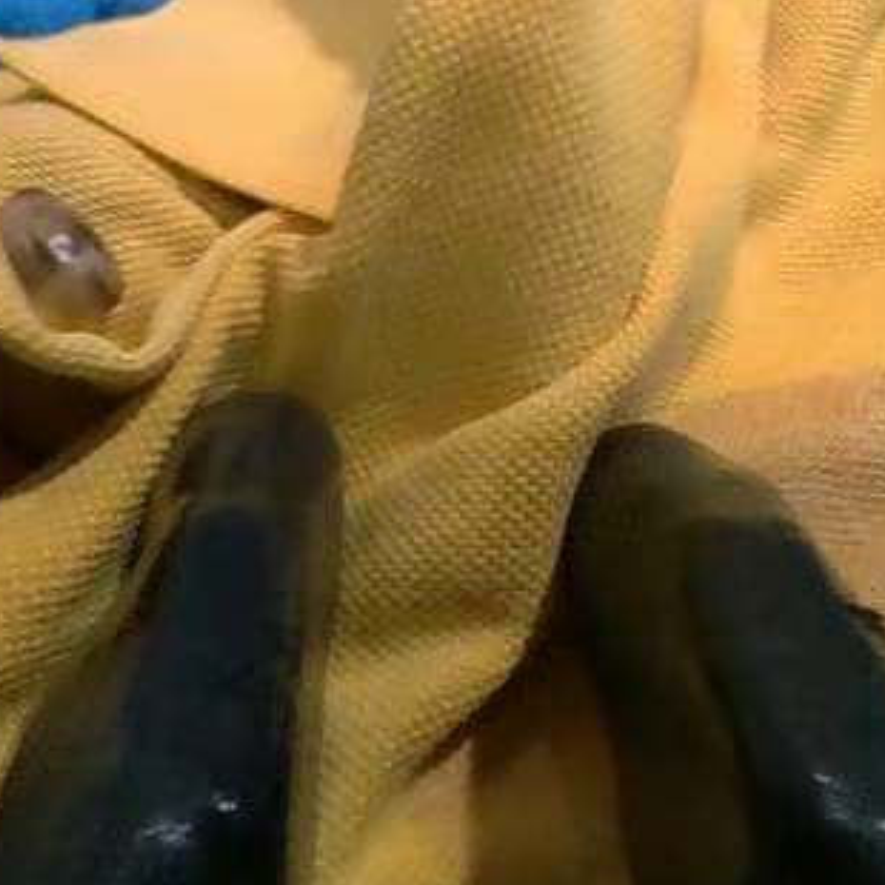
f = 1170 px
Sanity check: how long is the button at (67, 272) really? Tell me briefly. Around 14 millimeters, longest side.
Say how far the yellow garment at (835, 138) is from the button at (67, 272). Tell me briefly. Roughly 79 millimeters.
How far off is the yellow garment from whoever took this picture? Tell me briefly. Estimated at 121 millimeters.
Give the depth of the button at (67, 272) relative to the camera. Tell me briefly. Depth: 99 millimeters.
